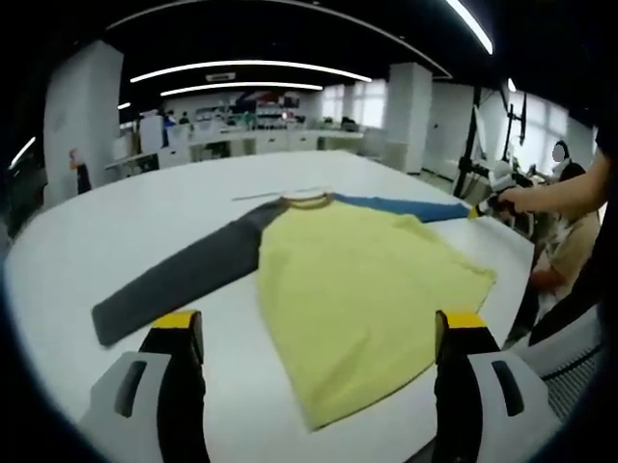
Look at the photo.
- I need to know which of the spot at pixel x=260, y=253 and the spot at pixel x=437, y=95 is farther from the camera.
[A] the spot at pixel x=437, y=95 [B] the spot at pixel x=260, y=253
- A
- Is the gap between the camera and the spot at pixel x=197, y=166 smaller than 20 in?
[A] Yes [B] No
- B
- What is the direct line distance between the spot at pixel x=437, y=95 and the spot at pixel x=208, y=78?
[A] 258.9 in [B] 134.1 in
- A
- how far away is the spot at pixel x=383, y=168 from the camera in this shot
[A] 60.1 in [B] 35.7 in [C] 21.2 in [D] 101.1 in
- B
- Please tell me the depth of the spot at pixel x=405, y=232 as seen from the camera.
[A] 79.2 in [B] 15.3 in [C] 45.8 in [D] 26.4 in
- B
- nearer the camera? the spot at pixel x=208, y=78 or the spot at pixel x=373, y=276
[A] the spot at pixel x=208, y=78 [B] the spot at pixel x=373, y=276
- B
